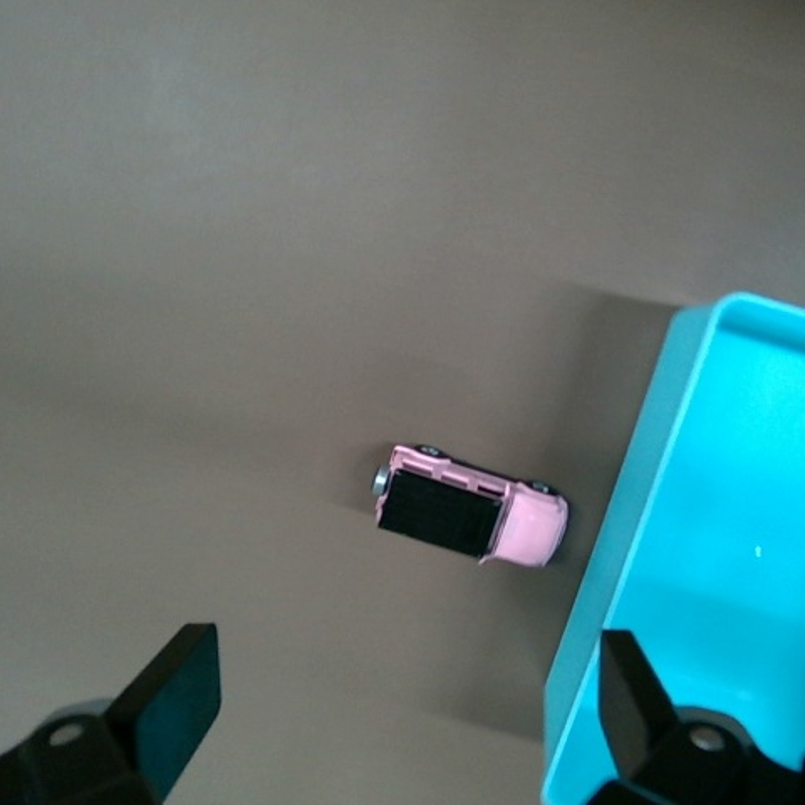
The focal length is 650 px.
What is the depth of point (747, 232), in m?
0.416
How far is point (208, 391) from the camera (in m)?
0.450
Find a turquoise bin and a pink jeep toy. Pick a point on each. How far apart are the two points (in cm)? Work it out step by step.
Turquoise bin: pixel (790, 554), depth ~ 45.2 cm
Pink jeep toy: pixel (443, 502), depth ~ 41.1 cm
Difference across the image ~ 24.6 cm
Depth difference = 45.2 - 41.1 = 4.1 cm
Distance = sqrt(difference across the image**2 + depth difference**2) = sqrt(24.6**2 + 4.1**2) = 24.9 cm
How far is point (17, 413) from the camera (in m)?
0.457
